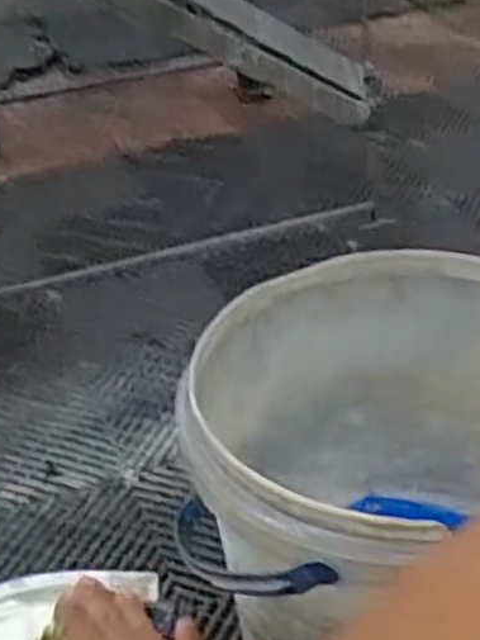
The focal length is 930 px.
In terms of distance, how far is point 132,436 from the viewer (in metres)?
1.04

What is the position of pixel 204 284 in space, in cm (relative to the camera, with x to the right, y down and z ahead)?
(-4.6, -4.5, 130.8)

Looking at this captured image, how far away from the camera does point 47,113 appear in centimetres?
171.6

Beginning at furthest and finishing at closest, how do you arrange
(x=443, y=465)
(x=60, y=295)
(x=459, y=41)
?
(x=459, y=41) → (x=60, y=295) → (x=443, y=465)

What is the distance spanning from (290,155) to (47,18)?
76.0cm

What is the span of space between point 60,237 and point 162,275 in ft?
0.59

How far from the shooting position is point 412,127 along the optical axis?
5.183 ft

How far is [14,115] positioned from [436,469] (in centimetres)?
116.3

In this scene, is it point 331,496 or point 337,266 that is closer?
point 337,266

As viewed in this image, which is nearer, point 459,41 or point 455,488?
point 455,488

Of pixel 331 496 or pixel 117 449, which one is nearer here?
pixel 331 496

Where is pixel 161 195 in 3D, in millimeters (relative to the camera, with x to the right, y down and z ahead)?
(-115, -182, 1462)

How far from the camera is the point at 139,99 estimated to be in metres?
1.76

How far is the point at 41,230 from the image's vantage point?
4.567ft

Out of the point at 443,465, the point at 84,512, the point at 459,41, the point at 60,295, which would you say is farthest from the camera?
the point at 459,41

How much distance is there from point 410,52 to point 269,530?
1.57 m

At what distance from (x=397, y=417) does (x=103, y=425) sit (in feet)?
1.36

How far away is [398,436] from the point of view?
2.508 ft

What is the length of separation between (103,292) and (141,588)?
0.71 metres

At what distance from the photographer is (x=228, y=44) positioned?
1108mm

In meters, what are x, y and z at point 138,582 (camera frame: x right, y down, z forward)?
(-0.068, 0.175, 0.614)

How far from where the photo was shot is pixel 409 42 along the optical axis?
1900 millimetres

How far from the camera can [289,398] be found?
2.423 feet
